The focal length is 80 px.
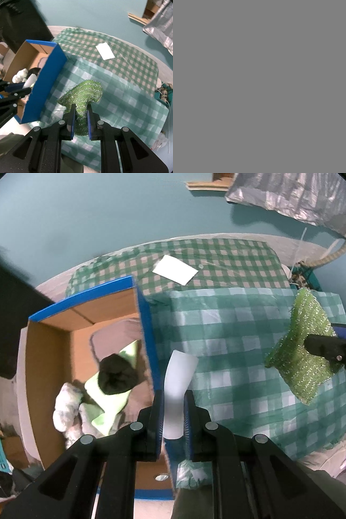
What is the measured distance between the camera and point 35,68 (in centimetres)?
25.6

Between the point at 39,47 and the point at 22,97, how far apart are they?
0.29m

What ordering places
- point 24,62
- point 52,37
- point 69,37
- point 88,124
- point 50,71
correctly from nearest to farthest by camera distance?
point 88,124 → point 50,71 → point 24,62 → point 69,37 → point 52,37

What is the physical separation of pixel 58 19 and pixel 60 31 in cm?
22.2

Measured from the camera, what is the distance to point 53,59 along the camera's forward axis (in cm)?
25.1

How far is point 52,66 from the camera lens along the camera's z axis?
25.9 centimetres

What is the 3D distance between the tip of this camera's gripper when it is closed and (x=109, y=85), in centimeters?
19.6

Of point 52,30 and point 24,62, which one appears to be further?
point 52,30

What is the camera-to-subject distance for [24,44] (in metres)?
0.28

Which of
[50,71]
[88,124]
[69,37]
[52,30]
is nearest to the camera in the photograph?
[88,124]

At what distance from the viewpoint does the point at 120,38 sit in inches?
25.53

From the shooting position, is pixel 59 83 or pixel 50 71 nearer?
pixel 50 71

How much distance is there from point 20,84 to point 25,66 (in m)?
0.29

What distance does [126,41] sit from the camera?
642 mm

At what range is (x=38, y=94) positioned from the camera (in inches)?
9.42

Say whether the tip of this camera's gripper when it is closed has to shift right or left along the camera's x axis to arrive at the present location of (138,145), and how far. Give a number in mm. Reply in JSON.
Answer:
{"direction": "right", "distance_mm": 52}

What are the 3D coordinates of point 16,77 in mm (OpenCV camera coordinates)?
(-318, -42, 277)

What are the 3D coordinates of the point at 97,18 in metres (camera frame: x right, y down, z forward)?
(0.110, -0.597, 0.537)

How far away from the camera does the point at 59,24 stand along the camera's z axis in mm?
773

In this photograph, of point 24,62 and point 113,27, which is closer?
point 24,62

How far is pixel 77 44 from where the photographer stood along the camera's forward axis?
754 millimetres

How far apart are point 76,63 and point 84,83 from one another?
0.23 meters

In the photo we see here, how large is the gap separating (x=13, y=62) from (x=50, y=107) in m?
0.28

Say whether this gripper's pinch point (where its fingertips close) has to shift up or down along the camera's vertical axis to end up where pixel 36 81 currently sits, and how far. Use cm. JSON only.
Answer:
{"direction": "up", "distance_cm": 5.1}

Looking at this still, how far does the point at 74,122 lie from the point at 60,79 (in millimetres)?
262

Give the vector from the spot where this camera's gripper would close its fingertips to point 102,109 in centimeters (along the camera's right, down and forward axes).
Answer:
(6.2, 4.4, 15.1)

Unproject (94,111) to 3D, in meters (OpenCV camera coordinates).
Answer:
(0.030, 0.090, 0.280)
